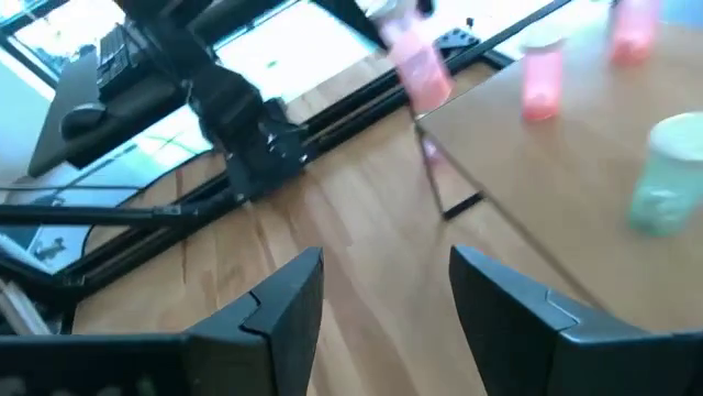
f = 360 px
1. If this photo were printed on thin paper and viewed from the printed side, on which side would the white cap seen at (677,132) be: right or left?
A: right
B: left
A
2. Would a sideways shift to the camera's left take the gripper toward or away from the white cap seen at (677,132)?
A: toward
B: away from
B
3. If an ultrasonic sensor beside the lens pinged both, which echo would return last: the pink bottle seen at (628,33) or the white cap seen at (677,132)?
A: the pink bottle
B: the white cap
A
4. Would the pink bottle seen at (628,33) lead if the pink bottle seen at (628,33) and the white cap seen at (677,132) got reeled in toward the camera together?
A: no
B: yes
A
5. In OpenGL-style texture coordinates with v = 0 at the bottom of the image, which has the greater v, the white cap seen at (677,132) or the pink bottle seen at (628,33)?
A: the pink bottle
B: the white cap
A
